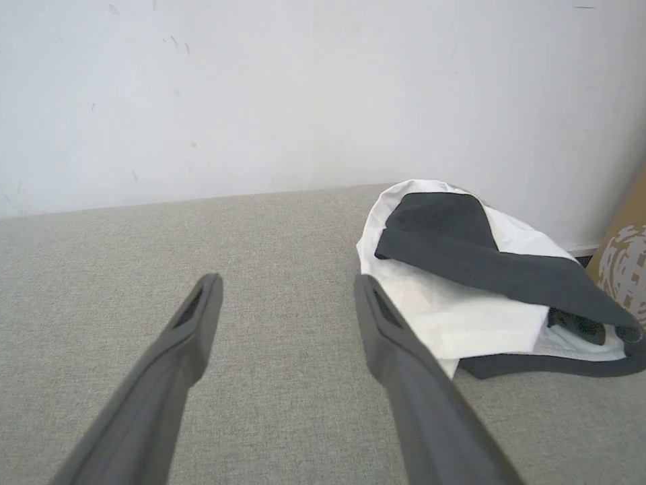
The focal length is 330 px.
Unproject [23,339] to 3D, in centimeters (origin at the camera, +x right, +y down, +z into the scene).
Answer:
(-25.2, 8.2, 24.9)

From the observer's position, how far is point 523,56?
0.573 meters

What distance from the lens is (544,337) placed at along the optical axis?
27.4 centimetres

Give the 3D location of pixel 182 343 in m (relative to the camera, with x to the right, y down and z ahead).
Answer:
(-0.034, 0.024, 0.076)

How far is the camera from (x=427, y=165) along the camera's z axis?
2.185 ft

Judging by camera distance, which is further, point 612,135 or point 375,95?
point 612,135

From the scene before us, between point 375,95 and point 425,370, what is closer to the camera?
point 425,370

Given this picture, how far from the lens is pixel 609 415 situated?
228mm

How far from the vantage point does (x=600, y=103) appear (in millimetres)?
644

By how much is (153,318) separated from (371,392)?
0.188 metres

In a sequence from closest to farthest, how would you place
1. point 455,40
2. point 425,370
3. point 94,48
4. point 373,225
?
point 425,370
point 373,225
point 94,48
point 455,40

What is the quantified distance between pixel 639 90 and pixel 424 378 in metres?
0.862

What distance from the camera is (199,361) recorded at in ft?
0.266

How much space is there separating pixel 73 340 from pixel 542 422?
0.350 m

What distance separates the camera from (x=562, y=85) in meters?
0.613

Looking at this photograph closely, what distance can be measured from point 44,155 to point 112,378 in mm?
530

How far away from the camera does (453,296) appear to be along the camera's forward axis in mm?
264

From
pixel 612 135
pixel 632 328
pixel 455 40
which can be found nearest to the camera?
pixel 632 328

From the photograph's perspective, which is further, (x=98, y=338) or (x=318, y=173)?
(x=318, y=173)

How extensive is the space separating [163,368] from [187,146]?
580 millimetres

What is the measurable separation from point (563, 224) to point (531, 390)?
2.357 feet

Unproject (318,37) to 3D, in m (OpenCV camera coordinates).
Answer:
(-0.008, -0.317, 0.507)

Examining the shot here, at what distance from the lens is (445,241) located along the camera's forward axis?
0.294 m
